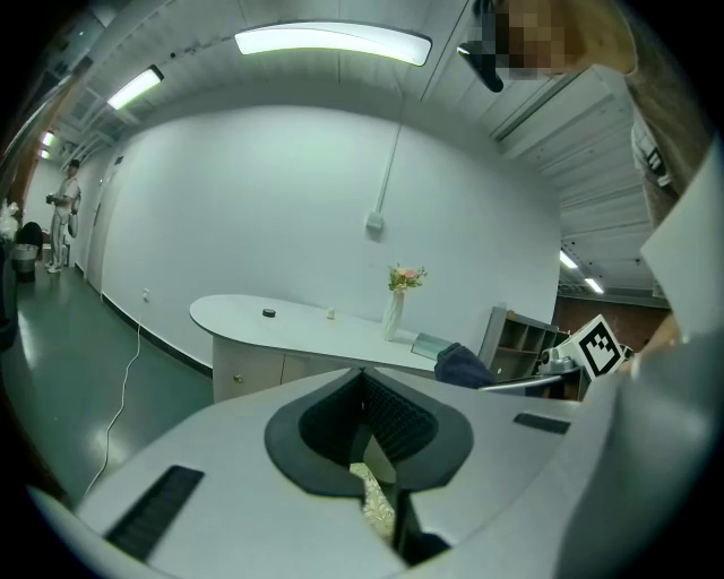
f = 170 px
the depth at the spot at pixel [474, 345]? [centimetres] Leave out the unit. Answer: 109.1
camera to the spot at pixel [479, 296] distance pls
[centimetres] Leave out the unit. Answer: 107.1
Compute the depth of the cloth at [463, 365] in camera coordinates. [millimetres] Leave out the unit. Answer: 200
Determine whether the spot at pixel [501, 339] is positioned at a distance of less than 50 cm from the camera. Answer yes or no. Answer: No.
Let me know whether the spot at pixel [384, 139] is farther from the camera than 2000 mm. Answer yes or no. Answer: No.
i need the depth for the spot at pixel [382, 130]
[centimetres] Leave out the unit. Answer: 95.4
